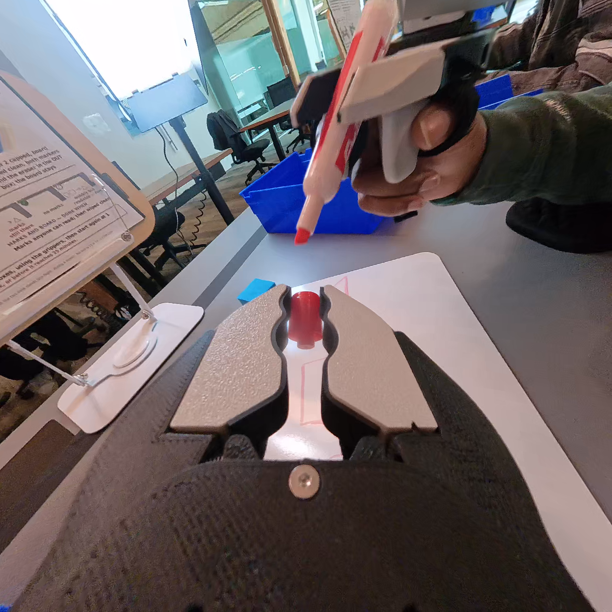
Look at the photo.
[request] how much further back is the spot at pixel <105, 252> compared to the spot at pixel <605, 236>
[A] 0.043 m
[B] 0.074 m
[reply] B
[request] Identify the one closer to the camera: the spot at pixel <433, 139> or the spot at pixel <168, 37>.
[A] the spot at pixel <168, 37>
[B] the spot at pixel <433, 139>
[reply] B
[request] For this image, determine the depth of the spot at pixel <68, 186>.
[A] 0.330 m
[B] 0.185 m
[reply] A
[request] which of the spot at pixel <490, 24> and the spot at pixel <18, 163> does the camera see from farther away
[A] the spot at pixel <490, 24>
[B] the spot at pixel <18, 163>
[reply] A
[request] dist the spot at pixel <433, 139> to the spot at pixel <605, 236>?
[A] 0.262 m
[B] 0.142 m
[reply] A
